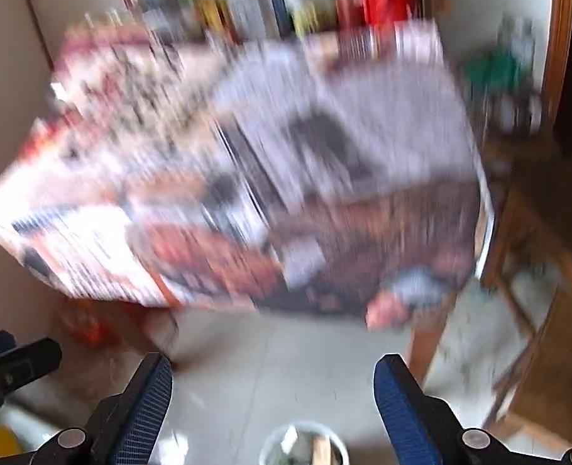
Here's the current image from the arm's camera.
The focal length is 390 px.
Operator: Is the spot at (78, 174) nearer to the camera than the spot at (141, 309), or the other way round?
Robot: It's the spot at (78, 174).
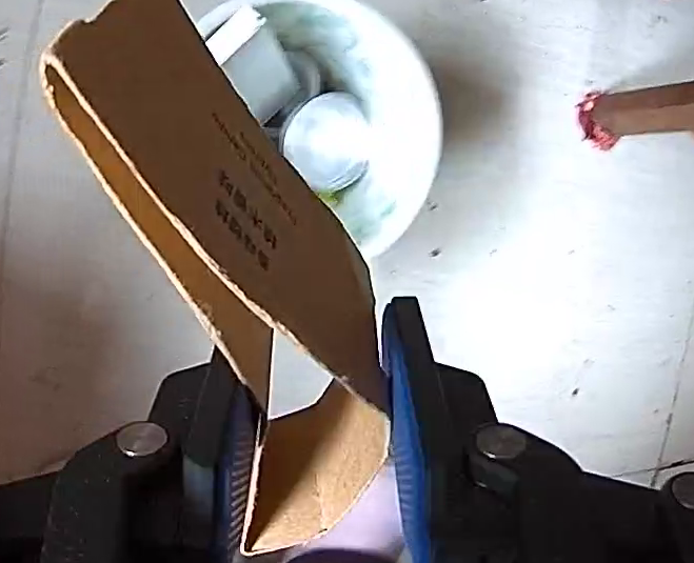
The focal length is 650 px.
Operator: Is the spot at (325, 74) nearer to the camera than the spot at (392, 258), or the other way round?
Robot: It's the spot at (325, 74).
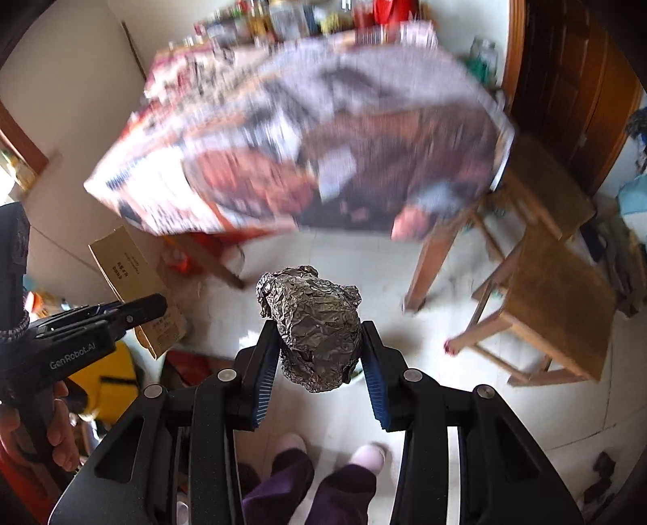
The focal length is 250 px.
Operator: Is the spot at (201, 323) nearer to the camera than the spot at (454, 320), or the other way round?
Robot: It's the spot at (454, 320).
